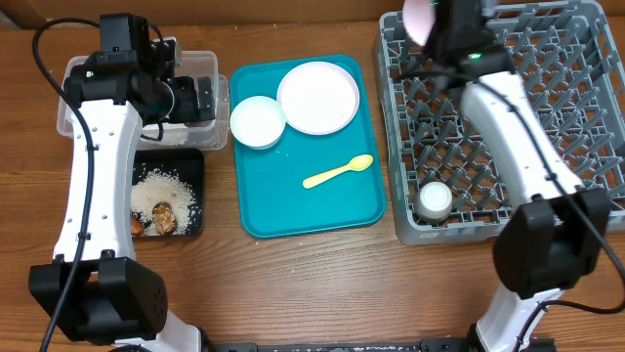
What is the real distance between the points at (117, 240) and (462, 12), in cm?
50.2
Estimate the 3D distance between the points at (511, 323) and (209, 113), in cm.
52.3
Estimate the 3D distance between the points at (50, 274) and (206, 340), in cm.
35.3
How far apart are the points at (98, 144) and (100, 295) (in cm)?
15.7
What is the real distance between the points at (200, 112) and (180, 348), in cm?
34.5
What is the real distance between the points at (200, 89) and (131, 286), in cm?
37.1
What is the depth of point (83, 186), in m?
0.45
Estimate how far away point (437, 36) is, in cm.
73.1
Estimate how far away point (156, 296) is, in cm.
47.8
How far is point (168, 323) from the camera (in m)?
0.57
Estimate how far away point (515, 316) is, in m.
0.57
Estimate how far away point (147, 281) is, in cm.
45.8
